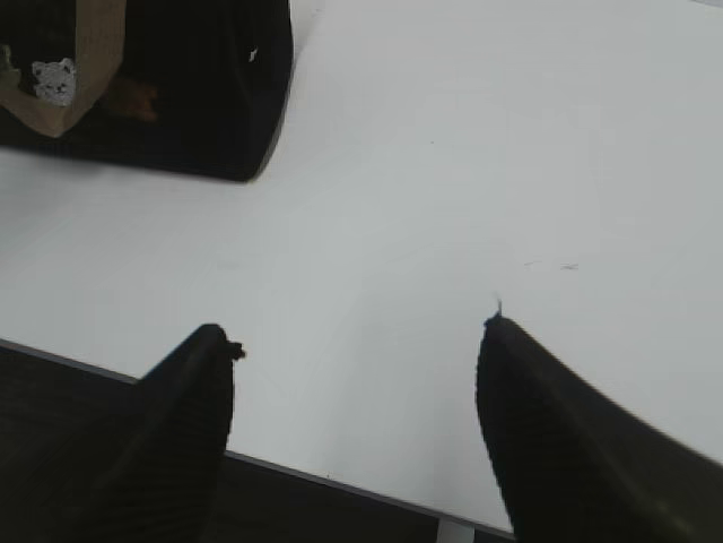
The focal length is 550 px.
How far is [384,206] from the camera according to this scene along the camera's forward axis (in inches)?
16.43

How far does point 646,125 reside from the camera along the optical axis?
0.476 m

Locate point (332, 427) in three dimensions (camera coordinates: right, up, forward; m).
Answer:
(-0.018, -0.103, 0.326)

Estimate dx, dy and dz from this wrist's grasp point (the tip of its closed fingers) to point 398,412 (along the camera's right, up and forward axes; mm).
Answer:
(22, -71, 211)

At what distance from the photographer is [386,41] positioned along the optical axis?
526 millimetres

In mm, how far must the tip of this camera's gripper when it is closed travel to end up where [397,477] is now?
217

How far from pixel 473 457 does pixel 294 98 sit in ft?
1.049

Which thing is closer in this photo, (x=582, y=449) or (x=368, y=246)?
(x=582, y=449)

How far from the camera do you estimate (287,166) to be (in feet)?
1.428

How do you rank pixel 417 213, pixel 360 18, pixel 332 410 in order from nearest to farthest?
pixel 332 410 → pixel 417 213 → pixel 360 18

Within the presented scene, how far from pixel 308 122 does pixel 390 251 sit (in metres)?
0.143

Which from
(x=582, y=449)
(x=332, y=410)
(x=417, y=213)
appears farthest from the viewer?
(x=417, y=213)

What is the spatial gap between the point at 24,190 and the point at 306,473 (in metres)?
0.293

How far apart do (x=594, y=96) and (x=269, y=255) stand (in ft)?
1.055

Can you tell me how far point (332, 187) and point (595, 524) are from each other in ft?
1.215

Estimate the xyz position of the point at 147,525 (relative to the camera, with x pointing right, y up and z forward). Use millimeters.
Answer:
(-29, -37, 76)

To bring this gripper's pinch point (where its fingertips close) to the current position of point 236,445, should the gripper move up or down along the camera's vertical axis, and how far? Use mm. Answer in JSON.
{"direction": "down", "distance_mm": 86}

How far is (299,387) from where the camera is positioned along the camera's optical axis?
0.338m

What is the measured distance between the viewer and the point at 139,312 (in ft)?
1.186

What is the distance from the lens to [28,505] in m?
0.061

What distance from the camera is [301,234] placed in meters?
0.400

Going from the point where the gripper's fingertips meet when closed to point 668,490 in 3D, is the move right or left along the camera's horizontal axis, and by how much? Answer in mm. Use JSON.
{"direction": "right", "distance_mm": 35}

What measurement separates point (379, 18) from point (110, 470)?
54.0 centimetres

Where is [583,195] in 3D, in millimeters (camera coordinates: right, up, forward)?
(170, 43, 431)

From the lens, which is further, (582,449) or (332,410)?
(332,410)

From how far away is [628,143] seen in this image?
0.464 metres

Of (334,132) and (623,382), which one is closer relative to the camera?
(623,382)
